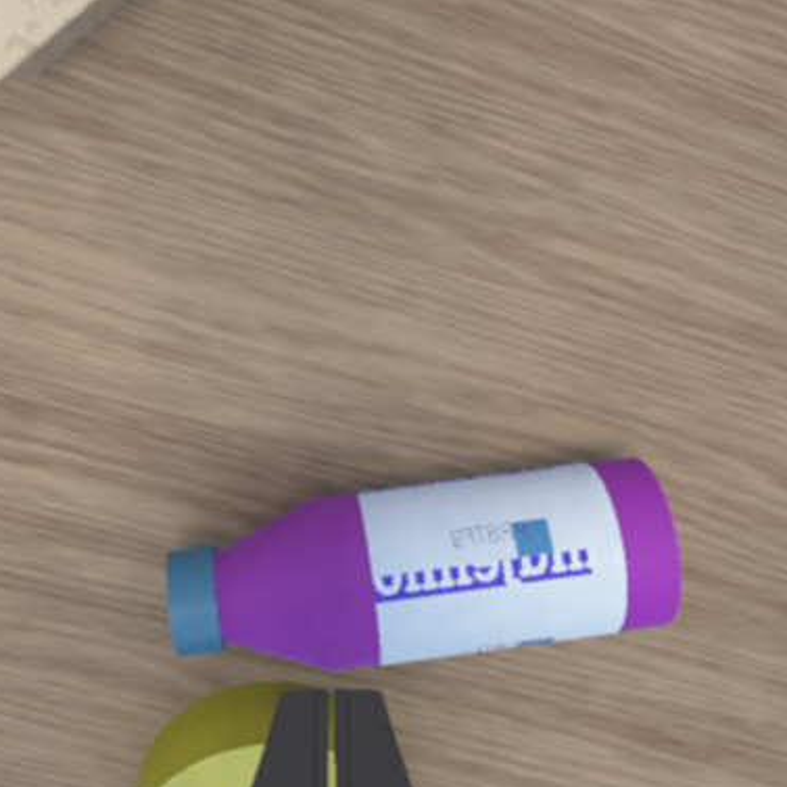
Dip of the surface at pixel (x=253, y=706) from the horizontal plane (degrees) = 87
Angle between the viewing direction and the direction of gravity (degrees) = 20
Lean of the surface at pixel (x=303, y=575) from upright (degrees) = 47
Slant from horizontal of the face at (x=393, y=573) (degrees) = 30
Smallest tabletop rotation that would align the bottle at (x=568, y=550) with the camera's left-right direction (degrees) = 5
